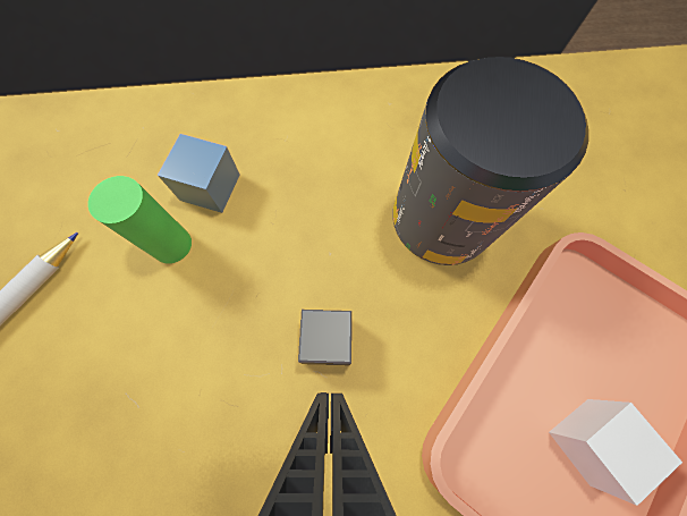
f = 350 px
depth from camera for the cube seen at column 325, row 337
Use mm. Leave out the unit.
202
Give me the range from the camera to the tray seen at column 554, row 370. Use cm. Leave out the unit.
22.4
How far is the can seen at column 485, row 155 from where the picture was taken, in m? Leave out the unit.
0.150
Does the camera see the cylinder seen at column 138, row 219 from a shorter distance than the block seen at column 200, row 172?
Yep
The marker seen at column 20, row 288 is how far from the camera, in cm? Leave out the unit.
22.6
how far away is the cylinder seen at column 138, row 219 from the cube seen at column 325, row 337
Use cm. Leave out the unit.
12.2
